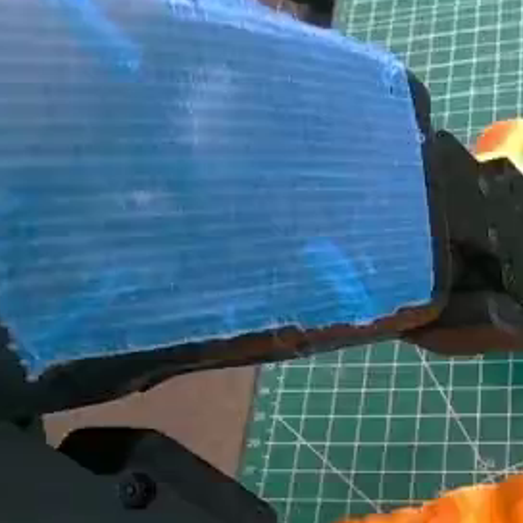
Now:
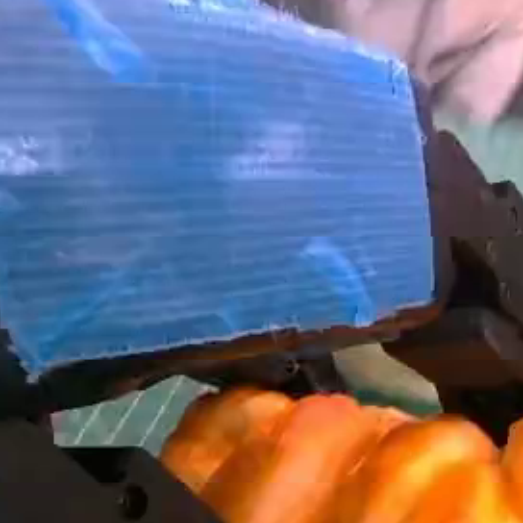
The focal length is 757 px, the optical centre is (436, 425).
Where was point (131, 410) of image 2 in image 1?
[307, 398]
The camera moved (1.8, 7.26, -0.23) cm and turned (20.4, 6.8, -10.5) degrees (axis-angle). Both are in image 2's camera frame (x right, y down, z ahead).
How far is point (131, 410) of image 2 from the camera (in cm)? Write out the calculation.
Same point in image 1: (307, 398)
Lens distortion: small
Without the rotation = (307, 398) rotated by (-20.4, -6.8, 10.5) degrees = (185, 644)
Shift in y = 644 - 410 = 234 px
Pixels from centre = 644 - 425 = 219 px
Depth = (focal length × move down - pixels from centre × move ahead) / shift = (757 × 7.26 - 219 × (-0.23)) / 234 = (5495.82 - (-50.37)) / 234 = 5546.19 / 234 = 23.7 cm
